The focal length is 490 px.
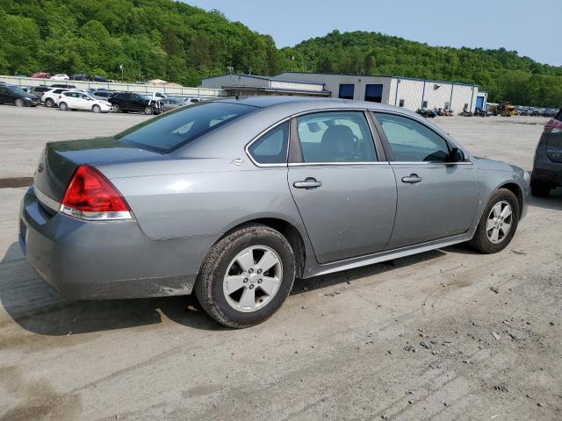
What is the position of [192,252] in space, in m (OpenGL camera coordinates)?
(-0.56, -0.27, -3.16)

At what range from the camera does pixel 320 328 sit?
3600 mm

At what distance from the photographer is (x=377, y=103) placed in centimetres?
433

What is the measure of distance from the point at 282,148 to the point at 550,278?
305 cm

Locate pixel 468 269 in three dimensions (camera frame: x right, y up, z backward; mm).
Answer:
(1860, -588, -4906)

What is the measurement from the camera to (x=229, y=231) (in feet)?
10.9

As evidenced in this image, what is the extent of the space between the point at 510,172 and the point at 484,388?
9.96 ft

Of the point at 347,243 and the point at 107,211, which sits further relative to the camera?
the point at 347,243

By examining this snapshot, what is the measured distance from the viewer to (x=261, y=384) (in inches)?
114

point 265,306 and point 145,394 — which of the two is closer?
point 145,394

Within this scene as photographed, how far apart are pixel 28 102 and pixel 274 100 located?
34.6 meters

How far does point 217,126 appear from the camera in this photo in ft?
11.5

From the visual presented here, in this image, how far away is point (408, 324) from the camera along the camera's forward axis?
3.70 metres

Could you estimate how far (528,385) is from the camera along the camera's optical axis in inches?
119

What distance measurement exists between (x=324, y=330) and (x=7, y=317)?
226 cm

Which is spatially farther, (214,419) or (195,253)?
(195,253)

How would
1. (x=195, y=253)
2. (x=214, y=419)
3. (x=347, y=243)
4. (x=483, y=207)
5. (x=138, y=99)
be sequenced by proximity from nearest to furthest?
(x=214, y=419)
(x=195, y=253)
(x=347, y=243)
(x=483, y=207)
(x=138, y=99)

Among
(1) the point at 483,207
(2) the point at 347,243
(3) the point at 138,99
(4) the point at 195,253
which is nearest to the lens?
(4) the point at 195,253

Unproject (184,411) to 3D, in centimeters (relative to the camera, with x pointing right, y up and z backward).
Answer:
(-51, -107, -262)

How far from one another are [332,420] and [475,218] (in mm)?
3067

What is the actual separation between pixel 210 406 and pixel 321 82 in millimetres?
80432

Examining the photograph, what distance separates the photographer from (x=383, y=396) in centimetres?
284

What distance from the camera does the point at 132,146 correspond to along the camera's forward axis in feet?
11.8
